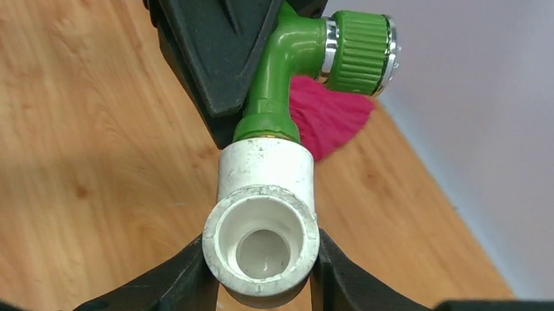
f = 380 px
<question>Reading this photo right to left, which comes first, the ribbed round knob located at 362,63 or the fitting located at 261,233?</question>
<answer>the ribbed round knob</answer>
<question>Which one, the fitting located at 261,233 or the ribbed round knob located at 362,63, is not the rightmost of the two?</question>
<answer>the fitting</answer>
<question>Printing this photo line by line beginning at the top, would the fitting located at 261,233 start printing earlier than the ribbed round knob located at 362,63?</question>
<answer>no</answer>
